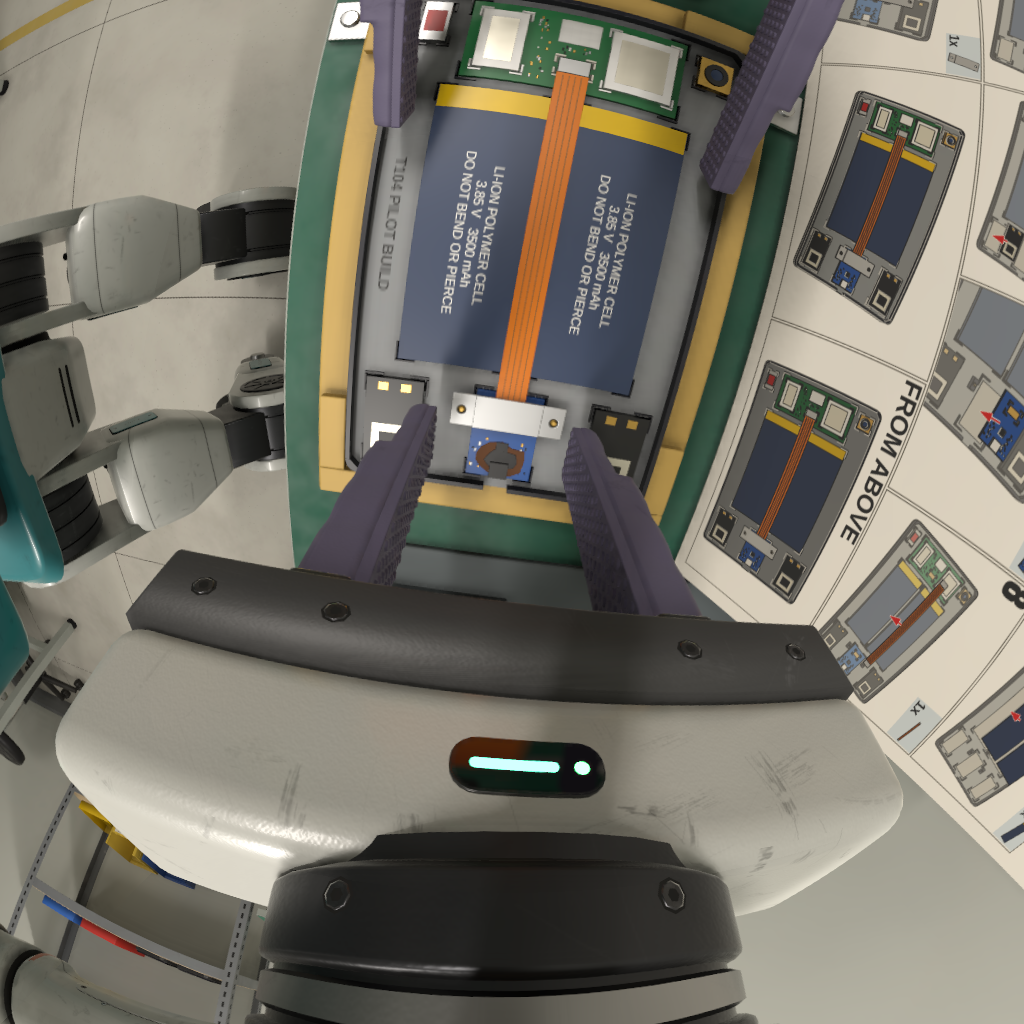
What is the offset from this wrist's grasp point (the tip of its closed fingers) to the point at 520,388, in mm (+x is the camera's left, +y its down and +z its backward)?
(-9, -27, -14)

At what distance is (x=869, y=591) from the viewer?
0.597 feet

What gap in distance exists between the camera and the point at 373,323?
0.206 metres

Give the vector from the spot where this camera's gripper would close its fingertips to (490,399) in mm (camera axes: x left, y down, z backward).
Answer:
(5, -22, -14)

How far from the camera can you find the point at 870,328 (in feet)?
0.538

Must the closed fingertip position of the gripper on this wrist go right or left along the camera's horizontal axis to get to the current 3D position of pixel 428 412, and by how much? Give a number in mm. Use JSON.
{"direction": "left", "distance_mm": 29}

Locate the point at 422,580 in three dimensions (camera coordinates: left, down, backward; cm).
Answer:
(5.5, 4.2, -29.3)

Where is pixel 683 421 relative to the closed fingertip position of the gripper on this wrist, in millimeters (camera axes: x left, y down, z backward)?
(-93, -16, -30)

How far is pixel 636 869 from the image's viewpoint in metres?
0.037

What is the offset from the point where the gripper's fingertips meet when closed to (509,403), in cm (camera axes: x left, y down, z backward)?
(-0.3, -2.0, -1.5)

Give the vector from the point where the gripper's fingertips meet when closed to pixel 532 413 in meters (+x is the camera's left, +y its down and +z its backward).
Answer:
(-0.014, -0.016, -0.018)

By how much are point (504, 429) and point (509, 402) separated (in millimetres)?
14

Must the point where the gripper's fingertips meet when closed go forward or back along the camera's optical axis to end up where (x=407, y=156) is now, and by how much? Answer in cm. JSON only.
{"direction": "back", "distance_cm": 3.8}

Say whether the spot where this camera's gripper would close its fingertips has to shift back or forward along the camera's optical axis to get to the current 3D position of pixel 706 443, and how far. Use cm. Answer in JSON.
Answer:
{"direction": "forward", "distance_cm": 4.9}

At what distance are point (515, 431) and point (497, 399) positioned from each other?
0.018m

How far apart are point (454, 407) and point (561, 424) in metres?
0.051

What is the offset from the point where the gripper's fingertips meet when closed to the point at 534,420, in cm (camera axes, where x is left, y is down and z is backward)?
(-1.5, -1.3, -1.9)

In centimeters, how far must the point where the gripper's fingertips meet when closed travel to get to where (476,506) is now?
6.2

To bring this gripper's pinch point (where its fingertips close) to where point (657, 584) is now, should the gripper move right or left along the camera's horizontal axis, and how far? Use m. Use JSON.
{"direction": "right", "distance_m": 0.039}

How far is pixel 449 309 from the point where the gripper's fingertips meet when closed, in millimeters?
64
